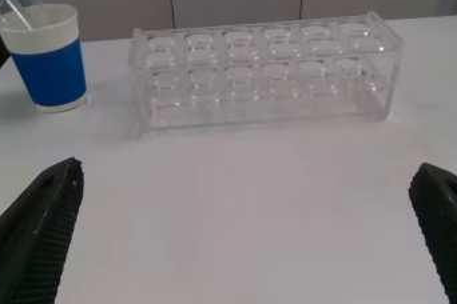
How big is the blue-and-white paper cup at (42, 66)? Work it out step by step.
Actual size ≈ 10.7 cm
Endpoints: (35, 5), (48, 111)
Size in pixels = √((48 − 35)² + (111 − 5)²) = 107 px
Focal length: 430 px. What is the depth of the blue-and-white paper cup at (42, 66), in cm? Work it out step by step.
Distance from the camera = focal length × actual size ÷ size in pixels = 430 × 10.7 ÷ 107 = 43.0 cm
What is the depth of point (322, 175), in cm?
35.2
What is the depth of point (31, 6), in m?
0.433
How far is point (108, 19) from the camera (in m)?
1.240
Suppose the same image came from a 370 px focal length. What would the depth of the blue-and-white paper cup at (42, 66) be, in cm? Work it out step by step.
Distance from the camera = focal length × actual size ÷ size in pixels = 370 × 10.7 ÷ 107 = 37.0 cm
